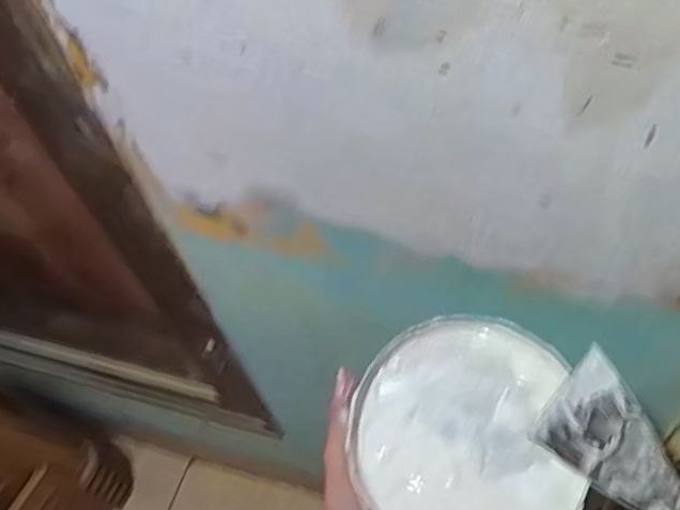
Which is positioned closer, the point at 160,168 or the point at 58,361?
the point at 160,168

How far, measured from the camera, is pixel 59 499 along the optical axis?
4.398ft

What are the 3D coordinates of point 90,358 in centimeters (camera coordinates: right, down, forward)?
(-52.8, 22.1, 143.5)

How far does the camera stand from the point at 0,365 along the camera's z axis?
4.543 feet

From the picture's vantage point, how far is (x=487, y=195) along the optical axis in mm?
501

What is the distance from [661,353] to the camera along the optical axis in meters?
0.595

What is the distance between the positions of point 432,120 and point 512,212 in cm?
10.7

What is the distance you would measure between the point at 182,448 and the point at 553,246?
1.232m

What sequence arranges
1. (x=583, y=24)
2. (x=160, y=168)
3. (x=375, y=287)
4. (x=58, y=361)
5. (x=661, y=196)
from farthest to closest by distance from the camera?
(x=58, y=361) > (x=375, y=287) > (x=160, y=168) > (x=661, y=196) > (x=583, y=24)

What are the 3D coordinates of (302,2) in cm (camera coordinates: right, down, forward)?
(-2.3, -15.8, 41.2)

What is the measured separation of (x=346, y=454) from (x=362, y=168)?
23.0cm

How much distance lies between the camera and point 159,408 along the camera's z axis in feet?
4.960

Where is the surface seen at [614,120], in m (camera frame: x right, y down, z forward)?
(0.174, -0.085, 0.403)

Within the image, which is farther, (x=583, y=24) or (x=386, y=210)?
(x=386, y=210)

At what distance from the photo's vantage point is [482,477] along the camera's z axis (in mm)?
405

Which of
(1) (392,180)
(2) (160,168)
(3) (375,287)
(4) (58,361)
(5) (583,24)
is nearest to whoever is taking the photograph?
(5) (583,24)

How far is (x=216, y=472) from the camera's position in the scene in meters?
1.555

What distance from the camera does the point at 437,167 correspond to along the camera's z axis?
49.3 centimetres

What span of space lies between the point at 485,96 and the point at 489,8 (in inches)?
2.57

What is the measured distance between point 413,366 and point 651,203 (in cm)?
20.4

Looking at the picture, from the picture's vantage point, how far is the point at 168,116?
21.88 inches

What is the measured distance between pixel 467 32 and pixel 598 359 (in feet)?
0.677

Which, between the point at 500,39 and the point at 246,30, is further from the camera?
the point at 246,30
